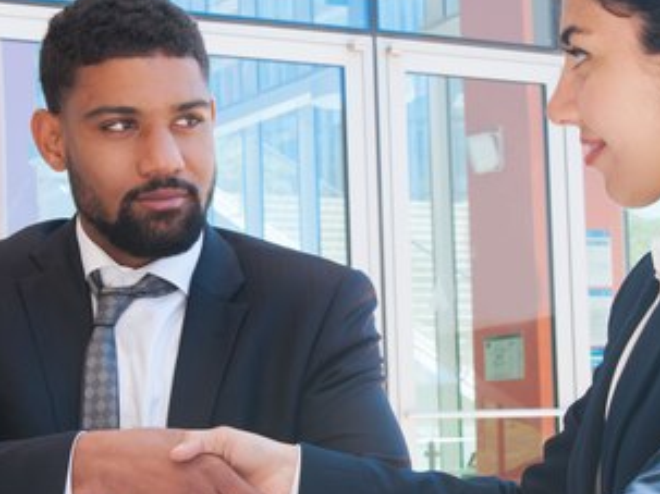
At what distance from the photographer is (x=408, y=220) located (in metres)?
7.31

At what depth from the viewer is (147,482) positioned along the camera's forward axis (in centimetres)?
190

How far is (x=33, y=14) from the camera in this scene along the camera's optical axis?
6.47m

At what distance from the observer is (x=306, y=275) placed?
239 centimetres

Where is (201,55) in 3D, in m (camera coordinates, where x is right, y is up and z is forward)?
(-0.19, 0.29, 2.49)

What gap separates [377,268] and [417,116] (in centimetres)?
75

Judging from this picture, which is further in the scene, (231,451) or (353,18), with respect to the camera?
(353,18)

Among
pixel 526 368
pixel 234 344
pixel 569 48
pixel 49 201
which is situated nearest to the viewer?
pixel 569 48

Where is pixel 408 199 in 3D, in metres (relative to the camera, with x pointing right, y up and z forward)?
(0.35, 0.21, 7.32)

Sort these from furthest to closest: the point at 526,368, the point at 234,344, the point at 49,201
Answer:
the point at 526,368
the point at 49,201
the point at 234,344

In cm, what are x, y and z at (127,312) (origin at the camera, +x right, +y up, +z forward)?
(-29, -9, 235)

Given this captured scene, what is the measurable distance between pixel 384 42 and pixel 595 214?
135cm

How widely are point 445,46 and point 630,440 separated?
615cm

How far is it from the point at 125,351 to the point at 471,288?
522 cm

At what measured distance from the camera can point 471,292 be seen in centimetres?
747

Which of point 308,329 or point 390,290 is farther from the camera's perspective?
point 390,290

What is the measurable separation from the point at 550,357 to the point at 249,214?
1598 millimetres

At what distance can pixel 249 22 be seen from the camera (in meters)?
7.12

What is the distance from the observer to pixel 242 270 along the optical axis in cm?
240

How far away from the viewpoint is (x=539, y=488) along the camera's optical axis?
6.20ft

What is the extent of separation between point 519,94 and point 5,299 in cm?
566

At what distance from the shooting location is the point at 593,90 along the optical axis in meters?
1.69
